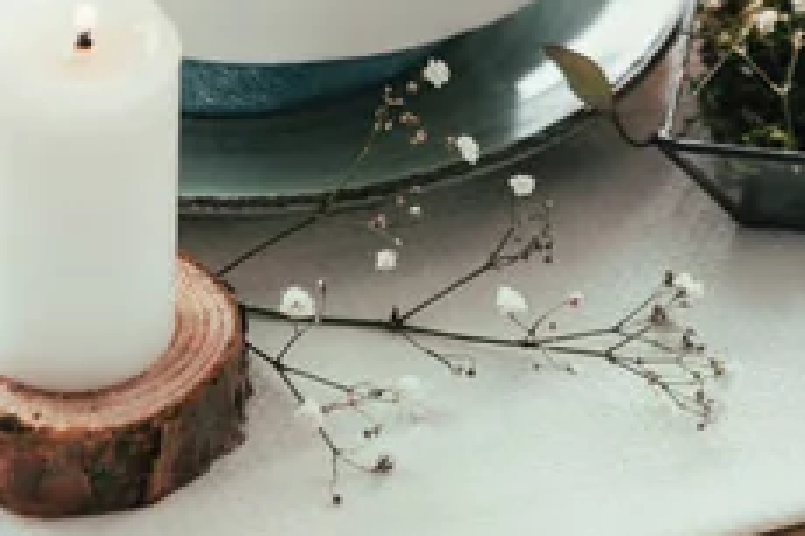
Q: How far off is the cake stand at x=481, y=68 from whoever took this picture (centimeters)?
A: 111.7 cm
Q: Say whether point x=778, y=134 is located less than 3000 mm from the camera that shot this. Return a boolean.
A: True
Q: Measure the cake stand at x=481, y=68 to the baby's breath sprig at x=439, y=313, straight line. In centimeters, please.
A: 6.9 cm
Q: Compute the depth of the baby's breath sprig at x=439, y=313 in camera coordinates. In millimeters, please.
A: 1072 mm
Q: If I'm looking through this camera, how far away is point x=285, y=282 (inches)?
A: 42.2 in
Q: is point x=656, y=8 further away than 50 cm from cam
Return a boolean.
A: True
